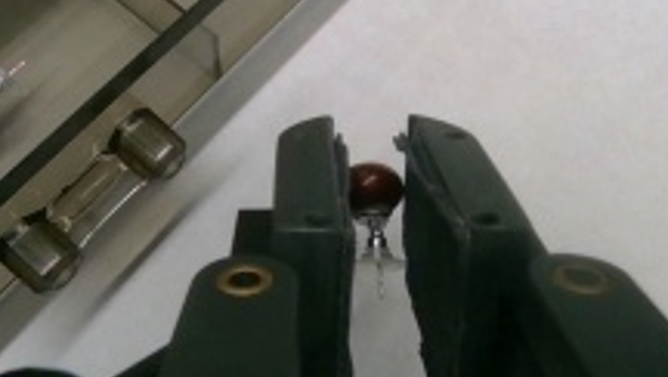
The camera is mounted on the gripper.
Operator: Quick one: the point at [477, 26] or the red bulb at [378, 183], which is farther out from the camera?
Robot: The point at [477, 26]
Operator: Who is nearer to the camera, the point at [17, 199] or the point at [236, 338]?
Robot: The point at [236, 338]
Operator: closer to camera: the point at [199, 44] or the point at [552, 97]?
Robot: The point at [199, 44]
